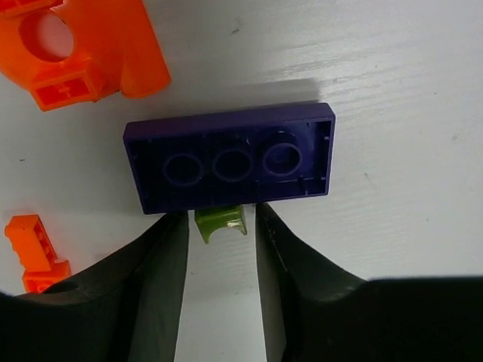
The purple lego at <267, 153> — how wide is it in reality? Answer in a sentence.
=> It measures about 3.1 centimetres.
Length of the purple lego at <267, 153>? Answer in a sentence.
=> It comes to about 6.2 centimetres.
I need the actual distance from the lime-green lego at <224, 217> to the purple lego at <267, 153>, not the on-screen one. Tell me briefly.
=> About 3.1 centimetres apart.
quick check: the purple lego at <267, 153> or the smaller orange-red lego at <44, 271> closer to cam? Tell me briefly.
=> The purple lego, it seems.
